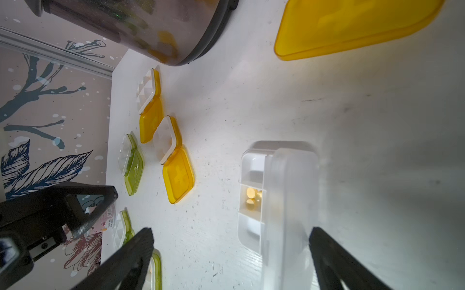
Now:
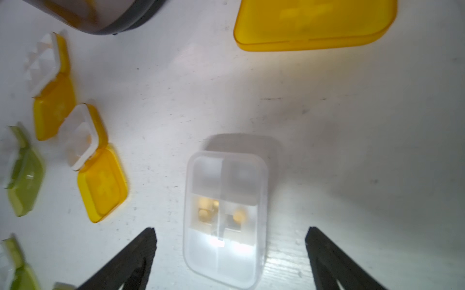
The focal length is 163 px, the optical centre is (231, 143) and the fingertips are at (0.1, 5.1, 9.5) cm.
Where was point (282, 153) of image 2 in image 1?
[323, 151]
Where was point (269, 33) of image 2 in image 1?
[307, 42]
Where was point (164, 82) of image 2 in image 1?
[221, 94]
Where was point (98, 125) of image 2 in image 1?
[176, 131]
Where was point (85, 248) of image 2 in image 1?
[165, 223]
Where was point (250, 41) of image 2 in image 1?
[288, 52]
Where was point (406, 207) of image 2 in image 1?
out of view
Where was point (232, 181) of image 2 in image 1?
[274, 174]
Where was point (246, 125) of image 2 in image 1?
[288, 126]
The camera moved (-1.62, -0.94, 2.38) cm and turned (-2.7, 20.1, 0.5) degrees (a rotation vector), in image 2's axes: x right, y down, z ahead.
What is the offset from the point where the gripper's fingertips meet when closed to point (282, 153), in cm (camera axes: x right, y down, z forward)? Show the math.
In image 1: (323, 151)
Lens distortion: small
With the camera's turn undone = (323, 151) rotated by (2.7, -20.1, -0.5) degrees = (258, 142)
Disparity in x = 258 - 282 = -24 px
Pixels from centre = 258 - 231 = 27 px
Depth = (focal length · move right - pixels from centre · move ahead) / disparity = (163 · (-1.62) - 27 · 2.38) / (-24) = (-264.06 - 64.26) / (-24) = -328.32 / (-24) = 13.7 cm
Right of the camera = (x - centre x) · depth / focal length = (282 - 231) · 13.7 / 163 = 4.3 cm
Down from the camera = (y - centre y) · depth / focal length = (153 - 143) · 13.7 / 163 = 0.8 cm
Offset = (right, down, depth) - fingertips = (4.3, 0.8, 13.7) - (0.1, 5.1, 9.5) = (4.2, -4.3, 4.2) cm
Would closing now pinch that exact spot? no
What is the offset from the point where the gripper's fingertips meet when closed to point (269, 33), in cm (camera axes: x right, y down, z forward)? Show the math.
In image 1: (307, 42)
Lens distortion: small
With the camera's turn undone = (307, 42) rotated by (2.7, -20.1, -0.5) degrees = (245, 41)
Disparity in x = 245 - 269 = -24 px
Pixels from centre = 245 - 231 = 14 px
Depth = (focal length · move right - pixels from centre · move ahead) / disparity = (163 · (-1.62) - 14 · 2.38) / (-24) = (-264.06 - 33.32) / (-24) = -297.38 / (-24) = 12.4 cm
Right of the camera ≈ 2.9 cm
Down from the camera ≈ -7.8 cm
Offset = (right, down, depth) - fingertips = (2.9, -7.8, 12.4) - (0.1, 5.1, 9.5) = (2.8, -12.9, 2.9) cm
Would closing now pinch that exact spot? no
